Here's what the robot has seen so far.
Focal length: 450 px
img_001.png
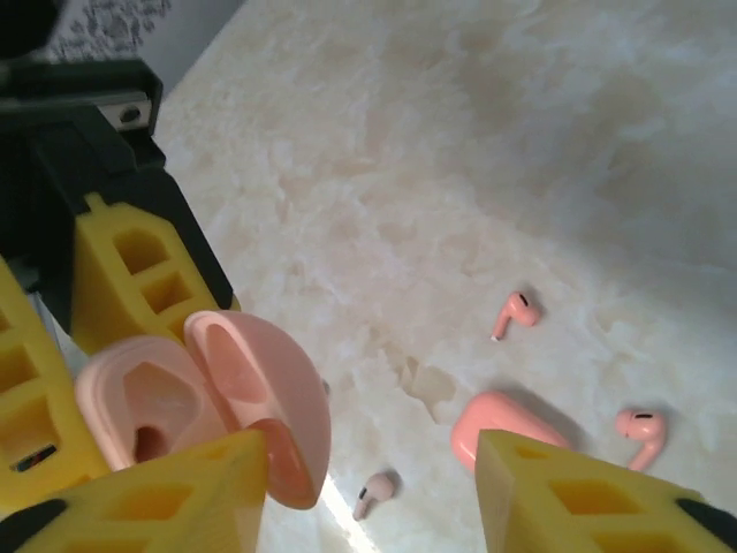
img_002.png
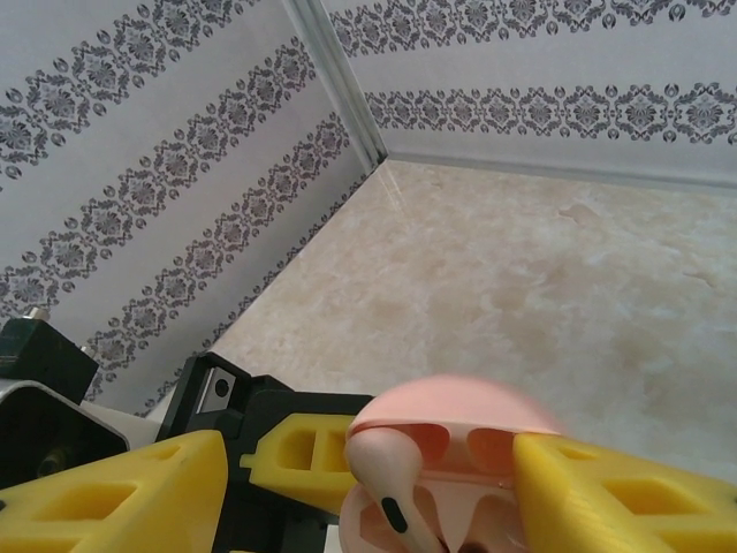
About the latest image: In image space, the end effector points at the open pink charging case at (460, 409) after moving up.
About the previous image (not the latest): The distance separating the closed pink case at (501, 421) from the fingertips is 16.5 cm.
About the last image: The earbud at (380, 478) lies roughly 0.8 cm from the fingertips.
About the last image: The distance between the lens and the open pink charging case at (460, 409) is 8.9 cm.
